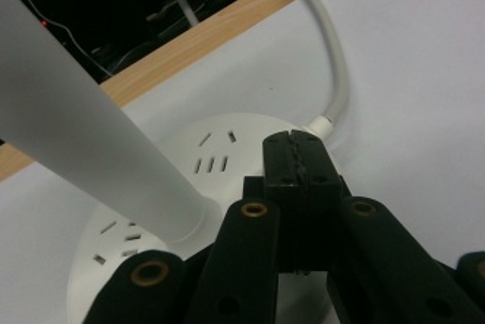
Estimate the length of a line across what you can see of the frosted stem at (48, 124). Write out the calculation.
Real span ≈ 2.2 cm
Edges: (21, 150), (95, 81)
Span in pixels = √((95 − 21)² + (150 − 81)²) = 101 px
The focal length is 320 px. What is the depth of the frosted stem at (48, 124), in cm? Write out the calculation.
Depth = focal length × real span / span in pixels = 320 × 2.2 / 101 = 7.0 cm
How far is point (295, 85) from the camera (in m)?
0.191
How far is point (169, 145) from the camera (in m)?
0.151
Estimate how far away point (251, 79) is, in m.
0.209
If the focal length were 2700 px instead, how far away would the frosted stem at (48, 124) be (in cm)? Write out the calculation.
Depth = focal length × real span / span in pixels = 2700 × 2.2 / 101 = 58.8 cm
